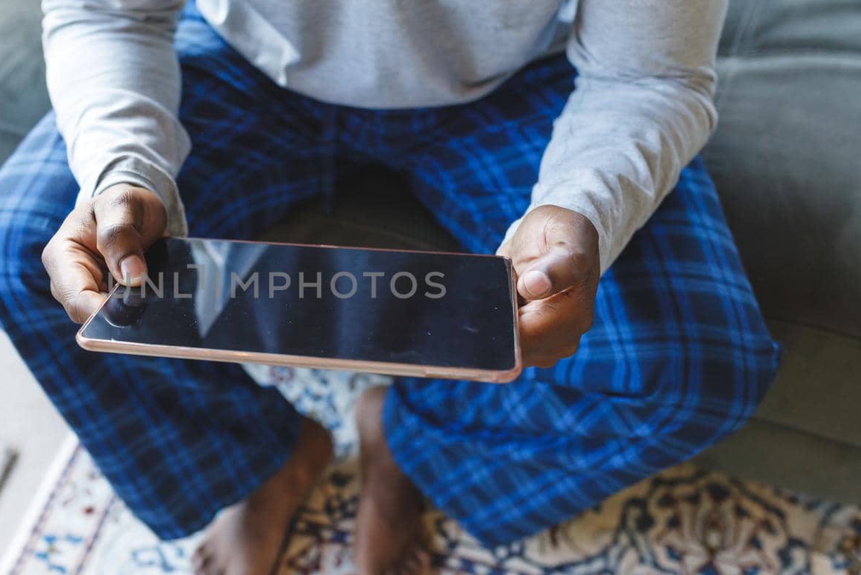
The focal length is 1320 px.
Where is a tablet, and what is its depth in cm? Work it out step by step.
Pixel: (318, 308)
Edges: (107, 301), (515, 315)
Size in pixels = √((515 − 107)² + (315 − 301)²) = 408 px
Actual size ≈ 23.4 cm
Distance = focal length × actual size / size in pixels = 1320 × 23.4 / 408 = 75.7 cm
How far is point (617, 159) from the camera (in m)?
0.816
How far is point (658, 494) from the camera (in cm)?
107.5
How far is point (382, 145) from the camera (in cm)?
95.7
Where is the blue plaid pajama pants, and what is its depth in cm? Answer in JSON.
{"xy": [433, 427], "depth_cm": 99.7}
